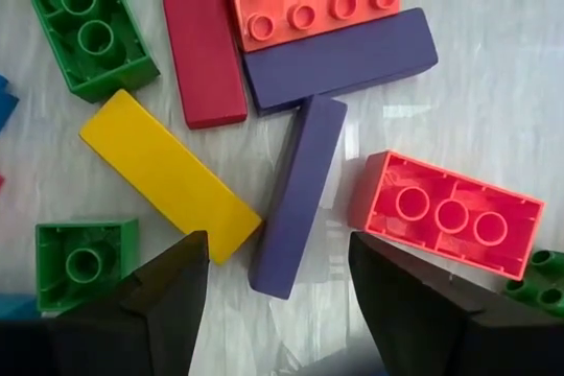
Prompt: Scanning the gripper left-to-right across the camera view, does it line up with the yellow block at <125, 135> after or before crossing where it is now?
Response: before

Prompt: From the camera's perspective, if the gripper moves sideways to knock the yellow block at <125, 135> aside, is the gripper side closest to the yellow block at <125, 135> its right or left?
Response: left

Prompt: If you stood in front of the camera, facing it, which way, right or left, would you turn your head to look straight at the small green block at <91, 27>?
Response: right

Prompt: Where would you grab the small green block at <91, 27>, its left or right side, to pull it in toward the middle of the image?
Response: right

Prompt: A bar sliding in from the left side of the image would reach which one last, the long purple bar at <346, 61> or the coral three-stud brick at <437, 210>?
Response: the coral three-stud brick

